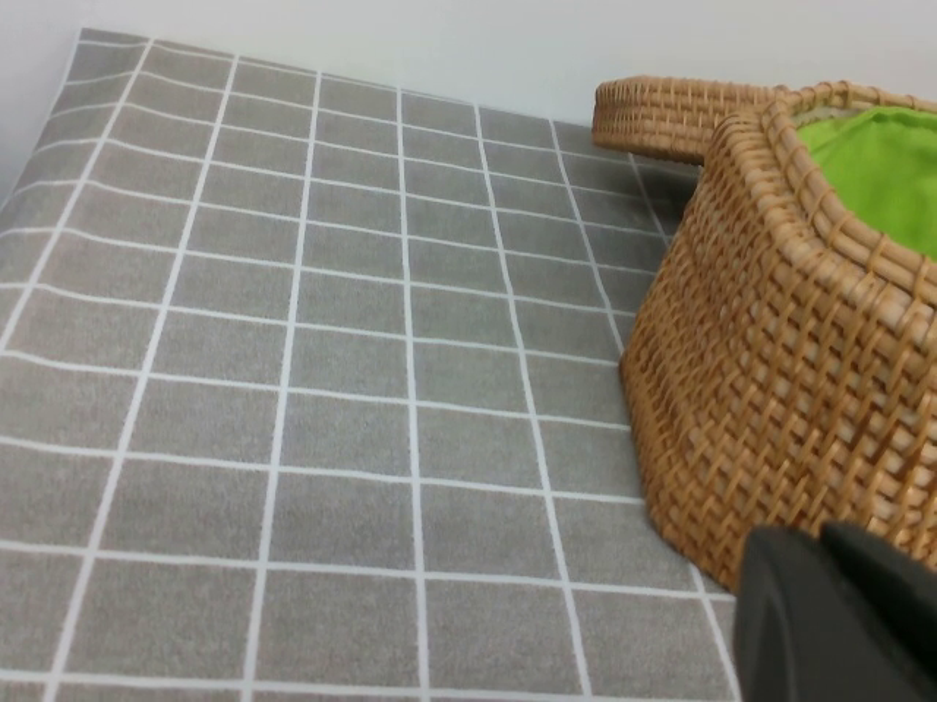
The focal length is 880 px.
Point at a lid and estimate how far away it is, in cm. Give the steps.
Position in the image: (666, 110)
Opposite edges: (685, 162), (692, 79)
Size in pixels = sqrt((692 - 685)^2 + (162 - 79)^2) = 83 px
Physical size ≈ 4.7 cm
Distance = focal length * physical size / size in pixels = 880 * 4.7 / 83 = 49.8 cm
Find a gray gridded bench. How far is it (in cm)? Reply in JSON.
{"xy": [295, 367], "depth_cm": 40.9}
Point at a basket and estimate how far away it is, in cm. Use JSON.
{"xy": [776, 380], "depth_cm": 32.7}
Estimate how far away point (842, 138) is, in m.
0.407
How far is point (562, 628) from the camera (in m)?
0.332
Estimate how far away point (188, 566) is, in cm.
31.5
